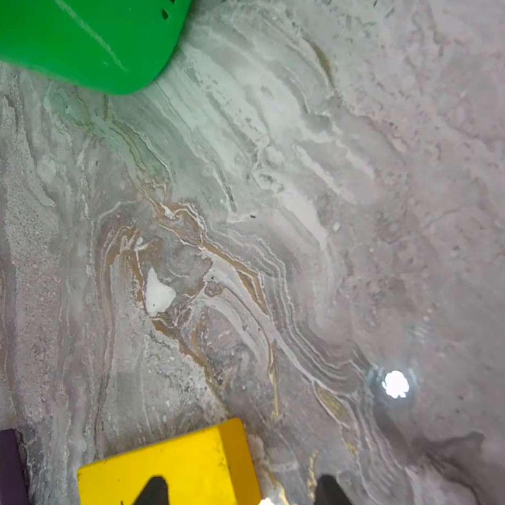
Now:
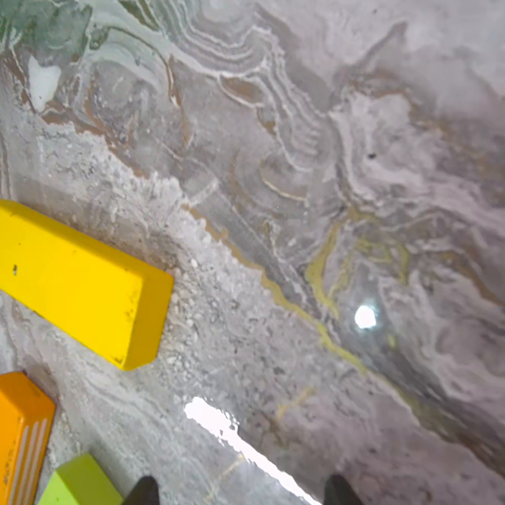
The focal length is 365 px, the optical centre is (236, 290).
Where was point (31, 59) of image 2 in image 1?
[151, 270]
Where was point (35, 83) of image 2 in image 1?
[152, 291]
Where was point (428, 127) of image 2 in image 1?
out of view
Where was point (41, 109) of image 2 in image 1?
[152, 315]
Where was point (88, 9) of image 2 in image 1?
[208, 261]
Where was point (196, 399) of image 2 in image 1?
out of view
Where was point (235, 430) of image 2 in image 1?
out of view
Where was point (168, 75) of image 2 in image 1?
[269, 354]
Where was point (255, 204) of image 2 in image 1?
hidden
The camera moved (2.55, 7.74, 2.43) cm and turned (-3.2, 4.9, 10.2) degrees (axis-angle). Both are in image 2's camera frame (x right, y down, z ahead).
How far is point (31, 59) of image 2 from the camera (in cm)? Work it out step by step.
Match in image 1: (151, 270)
Lens distortion: small, but non-square pixels can throw off triangulation
Depth: about 14.7 cm
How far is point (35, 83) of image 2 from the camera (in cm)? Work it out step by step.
Match in image 1: (152, 291)
Lens distortion: small, but non-square pixels can throw off triangulation
Depth: about 14.7 cm
